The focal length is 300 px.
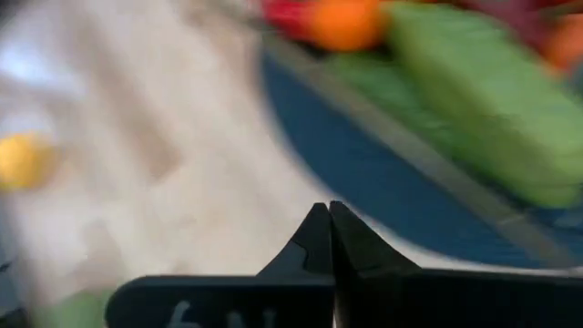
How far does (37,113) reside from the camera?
374mm

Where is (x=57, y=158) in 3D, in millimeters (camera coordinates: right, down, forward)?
(-285, -11, 347)

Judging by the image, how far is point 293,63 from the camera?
0.261m

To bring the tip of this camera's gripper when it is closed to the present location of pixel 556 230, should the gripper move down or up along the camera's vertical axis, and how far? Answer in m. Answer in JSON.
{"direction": "down", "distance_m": 0.021}

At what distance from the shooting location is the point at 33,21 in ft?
1.338

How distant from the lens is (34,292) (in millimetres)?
325

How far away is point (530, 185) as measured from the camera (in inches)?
5.60

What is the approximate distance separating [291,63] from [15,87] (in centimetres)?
40.5

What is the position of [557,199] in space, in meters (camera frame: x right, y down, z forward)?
(0.131, 0.016, 0.146)

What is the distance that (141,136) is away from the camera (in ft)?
1.013

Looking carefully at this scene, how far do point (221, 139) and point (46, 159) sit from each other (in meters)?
0.237

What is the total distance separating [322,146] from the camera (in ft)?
0.789

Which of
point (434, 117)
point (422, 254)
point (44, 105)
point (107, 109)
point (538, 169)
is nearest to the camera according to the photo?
point (538, 169)

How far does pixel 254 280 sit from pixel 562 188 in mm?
165

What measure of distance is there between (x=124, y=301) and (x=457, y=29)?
0.173m

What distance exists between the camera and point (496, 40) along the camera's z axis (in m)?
0.139

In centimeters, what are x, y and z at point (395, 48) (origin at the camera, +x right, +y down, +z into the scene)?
(5.9, -7.0, 17.4)

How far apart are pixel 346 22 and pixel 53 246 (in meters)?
0.383

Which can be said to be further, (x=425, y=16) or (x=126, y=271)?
(x=126, y=271)

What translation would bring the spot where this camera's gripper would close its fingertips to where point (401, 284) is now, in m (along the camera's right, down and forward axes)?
(0.006, 0.000, -0.064)

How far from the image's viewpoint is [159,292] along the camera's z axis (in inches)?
1.35

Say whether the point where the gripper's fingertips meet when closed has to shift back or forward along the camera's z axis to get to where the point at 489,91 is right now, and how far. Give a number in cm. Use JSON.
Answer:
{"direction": "forward", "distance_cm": 2.8}

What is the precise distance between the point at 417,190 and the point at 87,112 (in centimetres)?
36.7

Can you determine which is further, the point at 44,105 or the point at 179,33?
the point at 44,105

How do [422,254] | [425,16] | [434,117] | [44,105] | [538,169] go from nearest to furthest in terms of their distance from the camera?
[538,169]
[425,16]
[434,117]
[422,254]
[44,105]

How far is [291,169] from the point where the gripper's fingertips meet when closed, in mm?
140
